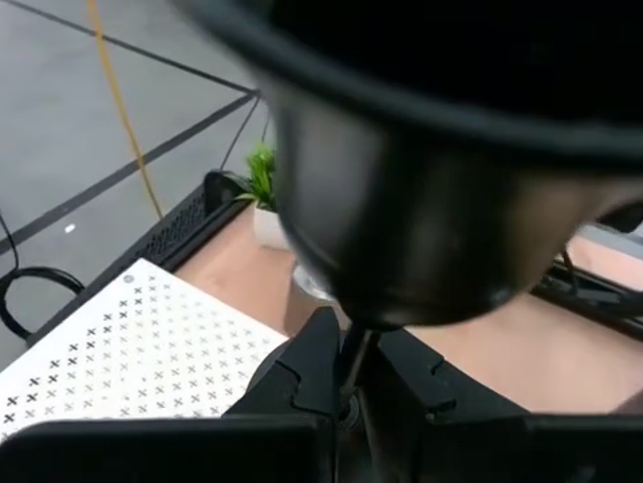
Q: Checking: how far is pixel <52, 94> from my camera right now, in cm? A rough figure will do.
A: Somewhere near 247 cm.
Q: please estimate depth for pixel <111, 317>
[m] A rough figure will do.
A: Roughly 0.32 m.
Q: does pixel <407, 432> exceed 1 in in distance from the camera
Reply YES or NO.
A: YES
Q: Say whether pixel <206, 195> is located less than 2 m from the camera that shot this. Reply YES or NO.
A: YES
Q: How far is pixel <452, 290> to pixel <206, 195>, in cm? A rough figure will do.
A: Estimated: 63 cm.
